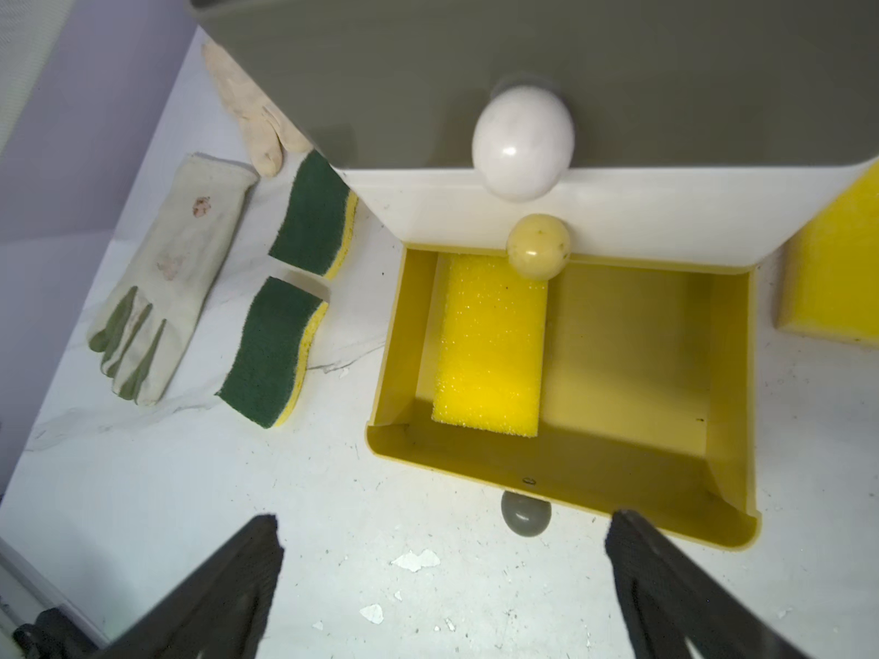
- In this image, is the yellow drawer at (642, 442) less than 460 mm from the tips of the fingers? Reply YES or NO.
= YES
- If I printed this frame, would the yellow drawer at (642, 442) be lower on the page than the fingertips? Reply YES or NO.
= NO
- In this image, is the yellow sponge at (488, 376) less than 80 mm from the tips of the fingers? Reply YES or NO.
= NO
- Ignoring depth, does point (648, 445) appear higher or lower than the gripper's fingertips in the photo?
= higher
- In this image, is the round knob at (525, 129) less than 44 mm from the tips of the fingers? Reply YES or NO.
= NO
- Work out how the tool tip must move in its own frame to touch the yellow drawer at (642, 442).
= 125 mm right / 78 mm down / 113 mm forward
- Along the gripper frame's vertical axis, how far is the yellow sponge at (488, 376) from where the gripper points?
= 53 mm down
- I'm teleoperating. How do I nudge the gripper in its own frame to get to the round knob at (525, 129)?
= 21 mm right / 87 mm up / 45 mm forward
